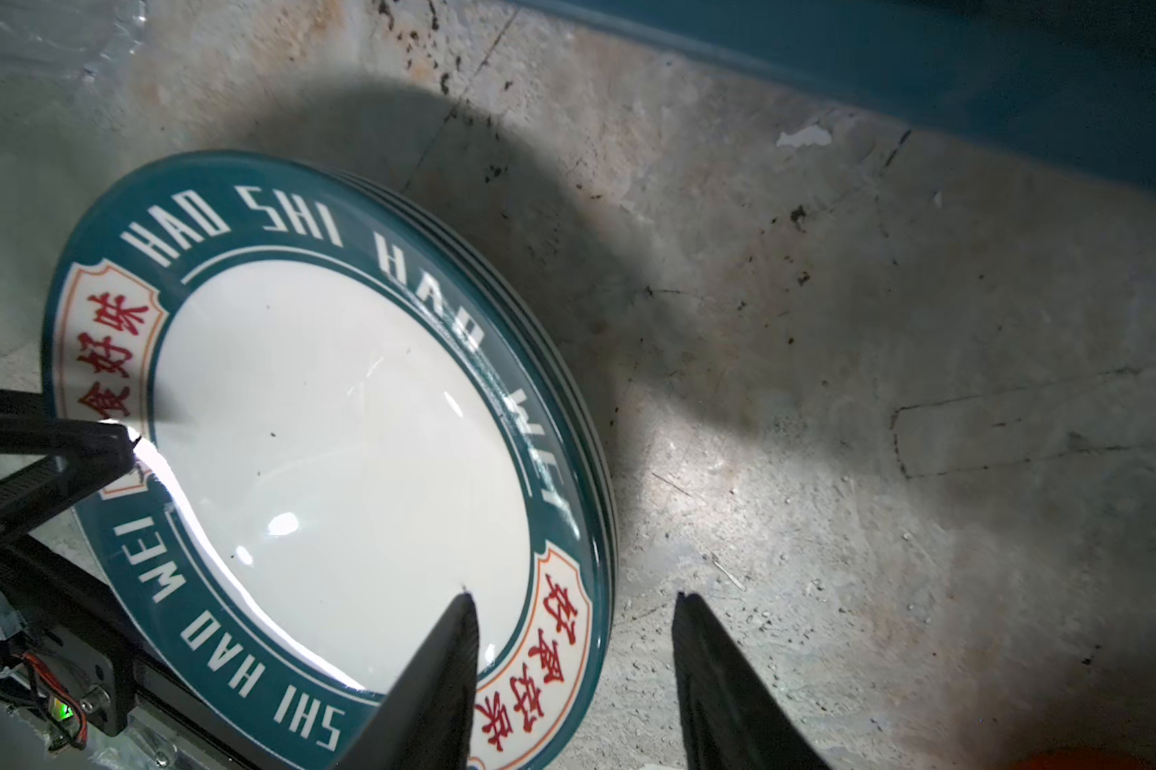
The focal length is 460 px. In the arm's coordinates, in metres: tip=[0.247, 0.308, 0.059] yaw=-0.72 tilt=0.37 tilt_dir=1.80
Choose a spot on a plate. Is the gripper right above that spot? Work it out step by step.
Plate: pixel (338, 384)
Where the gripper would land: (592, 559)
Offset right in the image ≈ -0.087 m
Offset up in the image ≈ 0.029 m
Image right, in the arm's axes = (cos(yaw), sin(yaw)) = (cos(-0.72), sin(-0.72)) = (0.752, -0.659)
Image up, in the arm's axes = (-sin(yaw), cos(yaw)) = (0.659, 0.752)
Move = offset right × image right + offset up × image up = -0.087 × (0.752, -0.659) + 0.029 × (0.659, 0.752) = (-0.046, 0.079) m
New position = tip + move = (0.247, 0.308) + (-0.046, 0.079) = (0.201, 0.387) m
Distance to move = √((-0.046)² + 0.079²) = 0.091 m
Lined up (within 0.02 m)? 0.091 ≥ 0.02, so no
